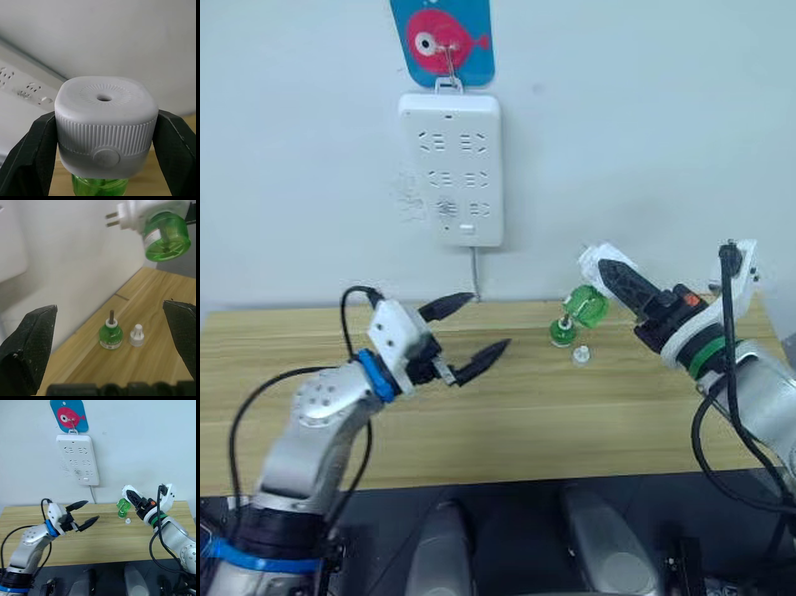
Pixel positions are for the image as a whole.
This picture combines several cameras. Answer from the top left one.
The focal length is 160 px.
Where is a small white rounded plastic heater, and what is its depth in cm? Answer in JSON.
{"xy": [106, 123], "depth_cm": 7.1}
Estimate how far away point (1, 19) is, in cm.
17.8
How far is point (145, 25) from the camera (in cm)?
16.5
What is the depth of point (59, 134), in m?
0.085
